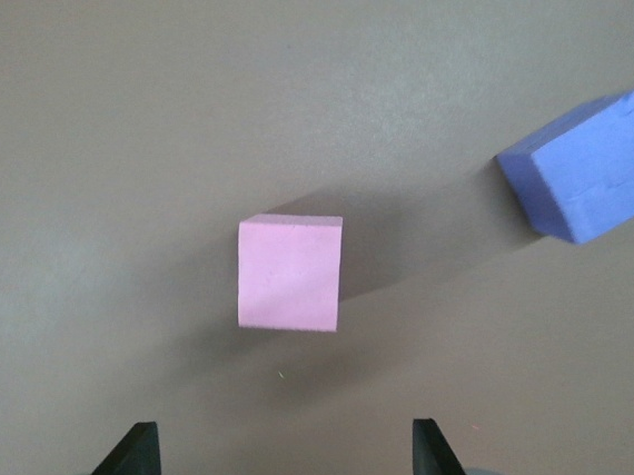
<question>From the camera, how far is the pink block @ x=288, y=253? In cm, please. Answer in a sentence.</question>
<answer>The range from the camera to the pink block @ x=288, y=253 is 24.7 centimetres.</answer>
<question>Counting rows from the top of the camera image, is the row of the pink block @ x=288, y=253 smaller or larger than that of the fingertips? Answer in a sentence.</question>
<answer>The row number is smaller for the pink block @ x=288, y=253.</answer>
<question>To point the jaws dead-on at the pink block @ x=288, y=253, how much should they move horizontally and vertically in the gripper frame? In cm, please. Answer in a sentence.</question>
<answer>In the tool frame, pointing the fingers straight at the pink block @ x=288, y=253 calls for a shift of 0.3 centimetres left and 5.9 centimetres up.</answer>
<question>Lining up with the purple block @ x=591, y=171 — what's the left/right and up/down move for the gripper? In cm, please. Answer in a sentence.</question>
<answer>Lining up the fingers on the purple block @ x=591, y=171 means moving them 15.7 centimetres right and 10.3 centimetres up.</answer>
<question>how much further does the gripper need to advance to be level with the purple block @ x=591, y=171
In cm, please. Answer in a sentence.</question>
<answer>Projected onto the approach axis, the distance from the fingertips to the purple block @ x=591, y=171 comes to 7.1 centimetres.</answer>
